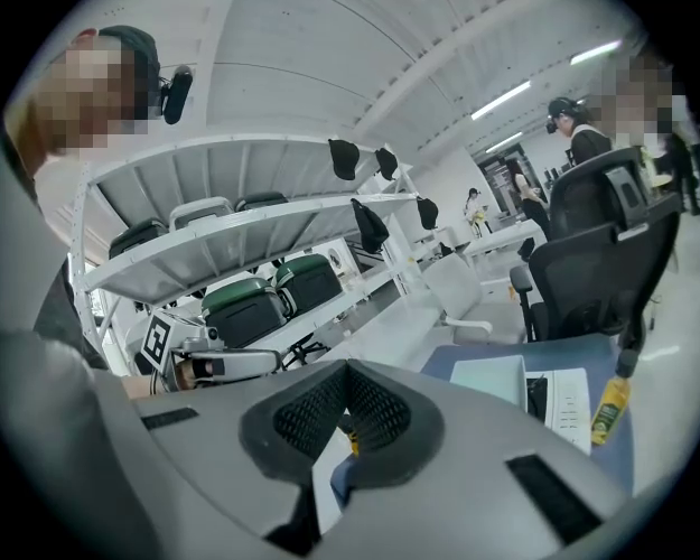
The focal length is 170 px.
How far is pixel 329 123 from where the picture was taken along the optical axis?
162.4 cm

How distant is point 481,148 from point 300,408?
18.646 ft

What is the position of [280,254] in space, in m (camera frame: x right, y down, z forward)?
(-0.469, -0.170, 1.091)

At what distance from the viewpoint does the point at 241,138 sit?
0.53 meters

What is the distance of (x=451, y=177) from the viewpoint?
346.5cm

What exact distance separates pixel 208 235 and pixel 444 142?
4249 mm

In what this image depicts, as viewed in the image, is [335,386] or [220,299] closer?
[335,386]

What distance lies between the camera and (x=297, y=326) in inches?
20.38

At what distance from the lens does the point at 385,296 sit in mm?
3715

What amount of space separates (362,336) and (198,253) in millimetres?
1064

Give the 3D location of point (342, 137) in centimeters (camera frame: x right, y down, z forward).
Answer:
(-10.6, -188.1, 183.9)

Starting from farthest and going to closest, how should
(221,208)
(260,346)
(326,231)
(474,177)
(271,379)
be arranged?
(474,177) → (326,231) → (221,208) → (260,346) → (271,379)

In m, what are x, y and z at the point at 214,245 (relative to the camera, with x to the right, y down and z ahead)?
(-0.536, -0.135, 0.560)

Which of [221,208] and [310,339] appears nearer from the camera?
[221,208]

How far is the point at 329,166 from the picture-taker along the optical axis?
1.08 m

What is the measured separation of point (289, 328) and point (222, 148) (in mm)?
824

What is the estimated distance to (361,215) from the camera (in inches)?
29.71

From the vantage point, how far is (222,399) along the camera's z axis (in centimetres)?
4.9

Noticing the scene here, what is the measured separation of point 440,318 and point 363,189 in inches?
58.25

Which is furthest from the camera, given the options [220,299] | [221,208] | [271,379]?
[221,208]

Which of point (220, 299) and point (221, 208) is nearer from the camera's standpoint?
point (220, 299)

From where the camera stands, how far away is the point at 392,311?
55.53 inches

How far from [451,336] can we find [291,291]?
3.570 feet
